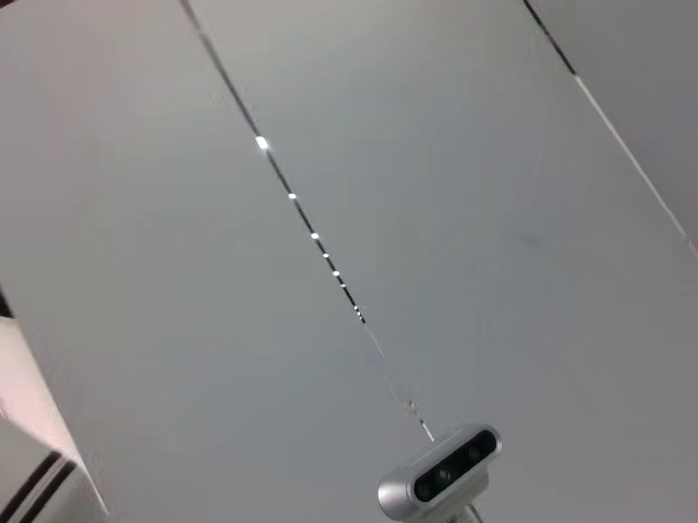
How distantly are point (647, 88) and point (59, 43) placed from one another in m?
0.79

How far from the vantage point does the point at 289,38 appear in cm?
90.8

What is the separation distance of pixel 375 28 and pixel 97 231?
46.2cm

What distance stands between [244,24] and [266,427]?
1.784ft

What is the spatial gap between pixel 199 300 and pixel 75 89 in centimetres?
34.1

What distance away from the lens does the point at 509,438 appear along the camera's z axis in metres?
0.81

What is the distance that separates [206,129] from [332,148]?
0.17 m

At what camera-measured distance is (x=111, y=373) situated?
84.9 centimetres

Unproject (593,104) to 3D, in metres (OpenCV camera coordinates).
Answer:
(0.311, -0.209, 0.873)

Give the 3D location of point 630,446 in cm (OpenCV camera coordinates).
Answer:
(33.0, 22.1, 80.3)

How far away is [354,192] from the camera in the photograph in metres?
0.87

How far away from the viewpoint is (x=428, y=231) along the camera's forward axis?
85.8 centimetres

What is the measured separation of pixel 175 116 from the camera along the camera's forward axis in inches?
35.38

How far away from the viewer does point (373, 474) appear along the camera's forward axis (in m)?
0.81

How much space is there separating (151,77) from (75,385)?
421mm

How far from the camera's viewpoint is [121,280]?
0.87 m

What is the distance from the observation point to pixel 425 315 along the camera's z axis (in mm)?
841

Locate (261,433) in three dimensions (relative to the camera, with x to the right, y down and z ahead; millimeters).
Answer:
(-119, 213, 829)
